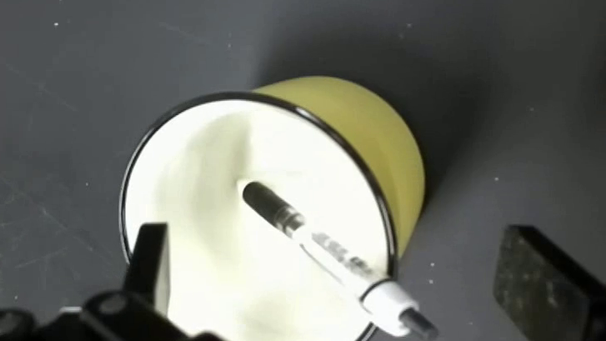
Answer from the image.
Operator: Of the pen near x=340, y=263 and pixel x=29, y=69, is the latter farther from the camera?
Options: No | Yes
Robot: Yes
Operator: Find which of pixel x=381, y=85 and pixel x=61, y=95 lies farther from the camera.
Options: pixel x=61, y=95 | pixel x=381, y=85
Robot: pixel x=61, y=95
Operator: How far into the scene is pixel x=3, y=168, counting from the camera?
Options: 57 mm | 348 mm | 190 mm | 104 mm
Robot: 348 mm
